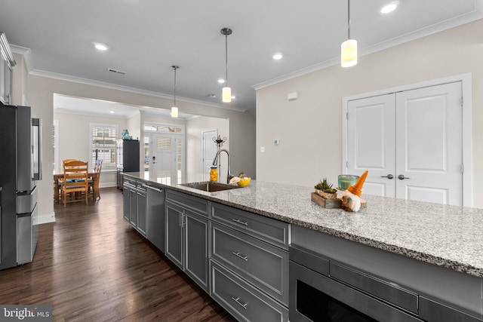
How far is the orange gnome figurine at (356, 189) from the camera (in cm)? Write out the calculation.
Edge pixels: (364, 170), (355, 212)
Physical span ≈ 23.2 cm
Span in pixels = sqrt((364 - 355)^2 + (212 - 170)^2) = 43 px
Focal length ≈ 230 px
Distance = focal length * physical span / span in pixels = 230 * 23.2 / 43 = 124.1 cm
